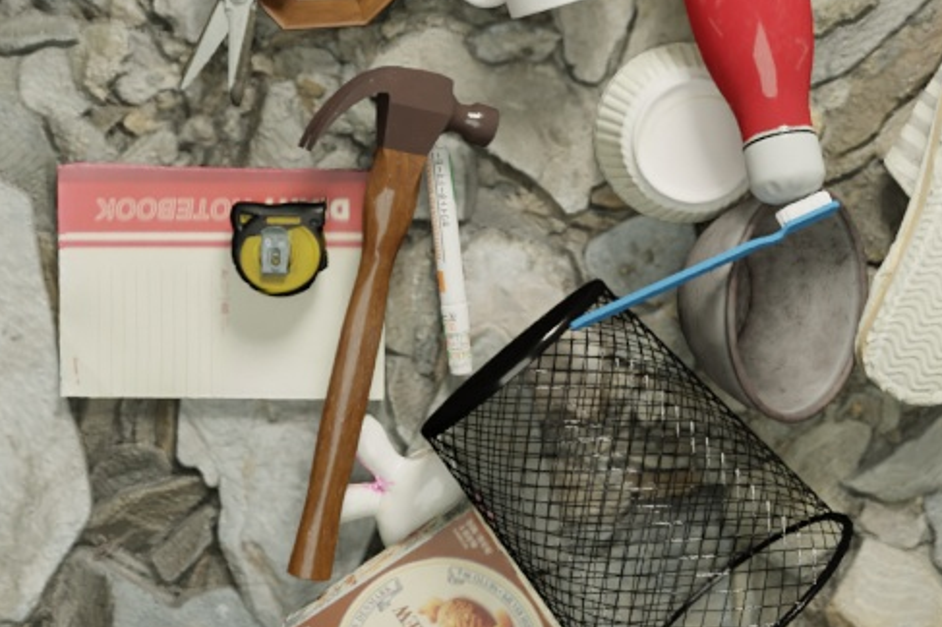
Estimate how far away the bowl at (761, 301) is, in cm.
108.9
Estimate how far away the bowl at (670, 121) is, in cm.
109.4
